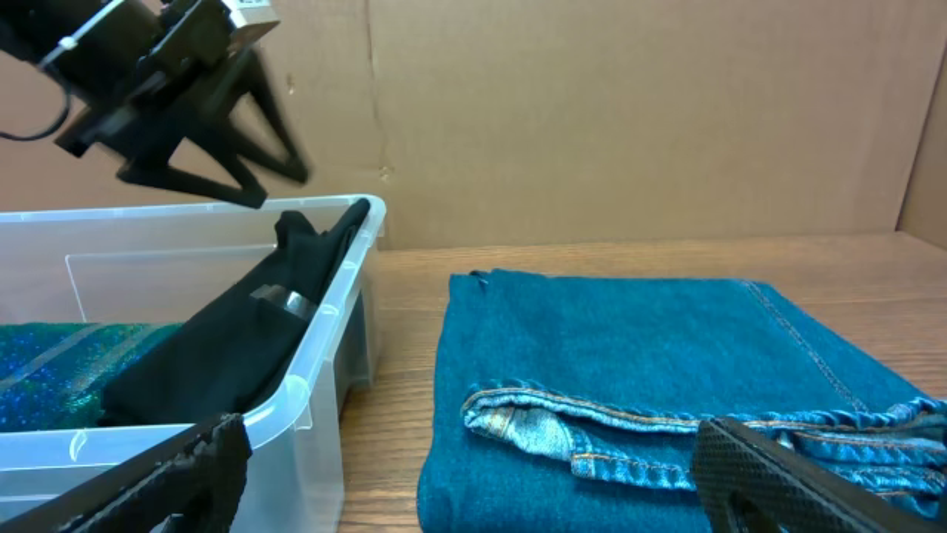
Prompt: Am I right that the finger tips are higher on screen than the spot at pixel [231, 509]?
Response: yes

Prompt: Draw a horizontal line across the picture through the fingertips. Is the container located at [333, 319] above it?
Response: yes

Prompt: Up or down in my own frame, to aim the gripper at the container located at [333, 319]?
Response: down

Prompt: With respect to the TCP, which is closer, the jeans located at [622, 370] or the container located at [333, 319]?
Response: the container

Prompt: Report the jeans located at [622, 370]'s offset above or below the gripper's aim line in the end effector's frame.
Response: down 13.0 cm

